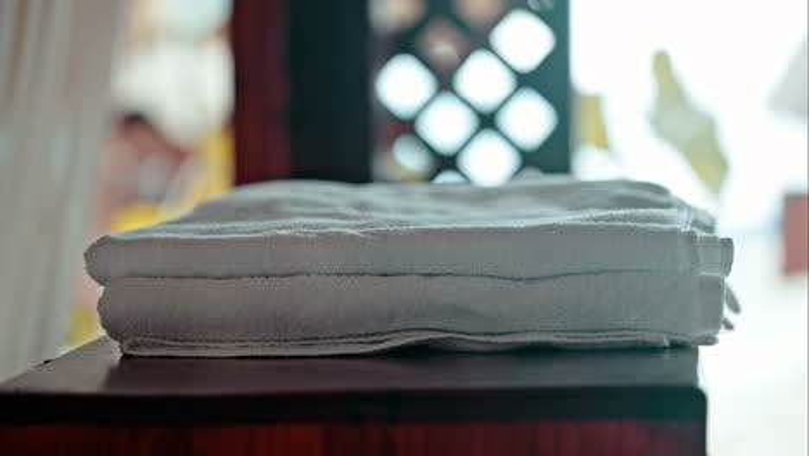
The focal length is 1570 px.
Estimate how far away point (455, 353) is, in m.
0.887
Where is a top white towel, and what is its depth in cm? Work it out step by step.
Position in the image: (422, 232)
Opposite edges: (90, 247), (728, 242)
Size in the image = √((728 - 90)² + (247 - 242)²) = 638 px
True size ≈ 36.7 cm
Depth = focal length × true size / size in the image = 1570 × 36.7 / 638 = 90.3 cm
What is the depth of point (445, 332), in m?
0.883
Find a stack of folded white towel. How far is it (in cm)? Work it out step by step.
Position in the image: (419, 268)
Opposite edges: (97, 278), (730, 263)
Size in the image = √((730 - 97)² + (278 - 263)²) = 633 px
True size ≈ 35.7 cm
Depth = focal length × true size / size in the image = 1570 × 35.7 / 633 = 88.5 cm
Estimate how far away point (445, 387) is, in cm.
79.2
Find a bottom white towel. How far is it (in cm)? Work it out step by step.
Position in the image: (410, 313)
Opposite edges: (104, 318), (721, 308)
Size in the image = √((721 - 104)² + (318 - 308)²) = 617 px
True size ≈ 34.6 cm
Depth = focal length × true size / size in the image = 1570 × 34.6 / 617 = 88.0 cm
